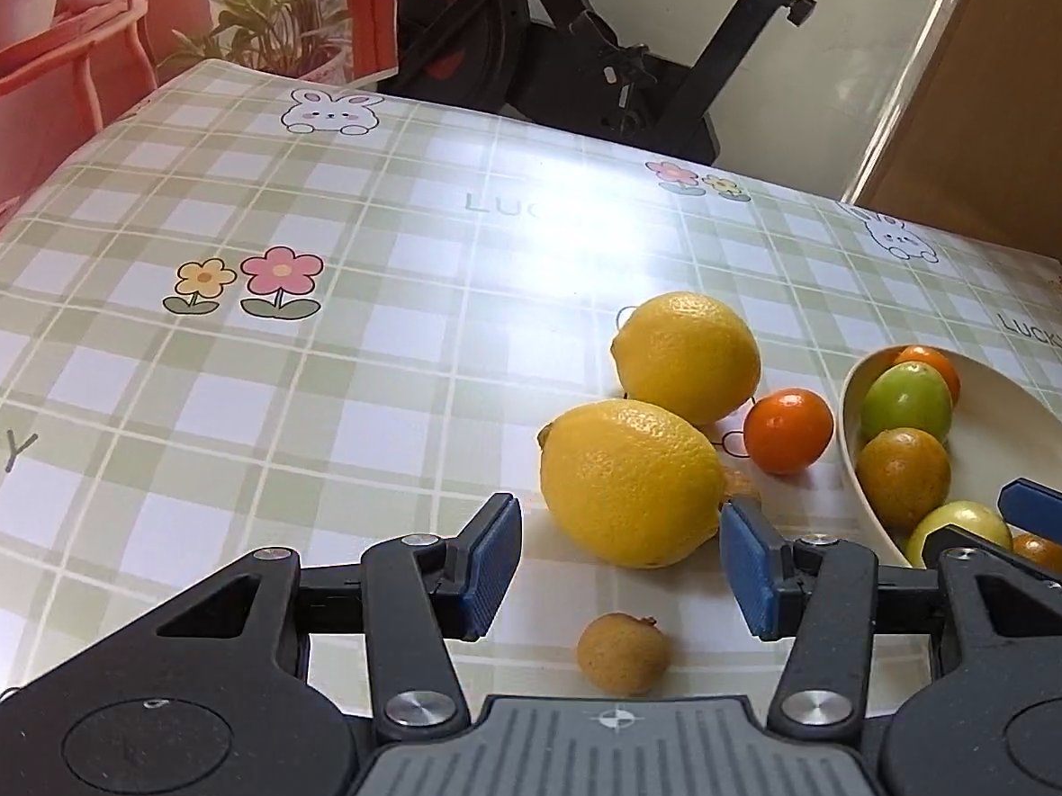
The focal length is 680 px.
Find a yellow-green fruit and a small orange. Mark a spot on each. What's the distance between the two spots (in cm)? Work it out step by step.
Yellow-green fruit: pixel (684, 354), depth: about 26.3 cm
Small orange: pixel (789, 427), depth: about 27.3 cm
Difference across the image: about 5.4 cm
Depth difference = 27.3 - 26.3 = 1.0 cm
Straight-line distance = sqrt(difference across the image^2 + depth difference^2) = sqrt(5.4^2 + 1.0^2) = 5.5 cm
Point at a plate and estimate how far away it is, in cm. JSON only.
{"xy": [1003, 435], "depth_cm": 34.6}
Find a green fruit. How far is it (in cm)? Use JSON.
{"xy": [909, 395], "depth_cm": 29.0}
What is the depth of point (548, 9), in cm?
105.4
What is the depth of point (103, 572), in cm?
16.5
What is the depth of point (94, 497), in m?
0.182
